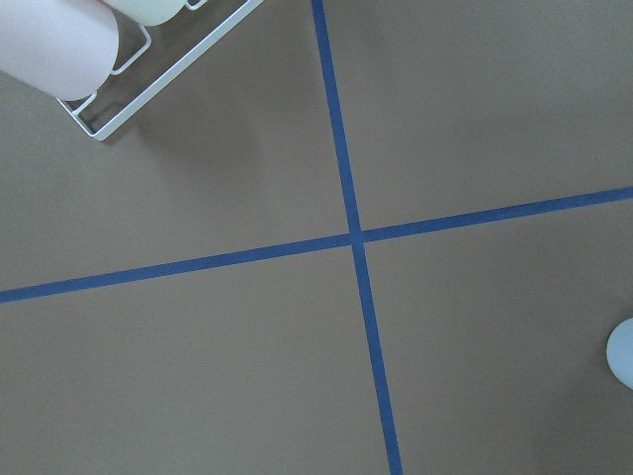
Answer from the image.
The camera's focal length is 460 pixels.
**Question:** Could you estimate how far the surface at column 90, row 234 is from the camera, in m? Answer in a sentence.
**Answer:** The distance from the camera to the surface at column 90, row 234 is 0.397 m.

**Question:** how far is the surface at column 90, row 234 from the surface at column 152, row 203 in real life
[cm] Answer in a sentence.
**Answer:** Taking depth into account, the surface at column 152, row 203 and the surface at column 90, row 234 are 6.0 cm apart.

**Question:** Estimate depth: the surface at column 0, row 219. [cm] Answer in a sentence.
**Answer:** In camera coordinates, the surface at column 0, row 219 has a depth of 40.1 cm.

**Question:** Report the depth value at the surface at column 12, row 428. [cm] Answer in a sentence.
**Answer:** From the viewpoint of this photo, the surface at column 12, row 428 is 39.0 cm away.

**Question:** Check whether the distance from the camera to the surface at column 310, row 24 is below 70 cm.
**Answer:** Yes.

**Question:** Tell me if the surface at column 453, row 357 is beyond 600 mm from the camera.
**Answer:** No.

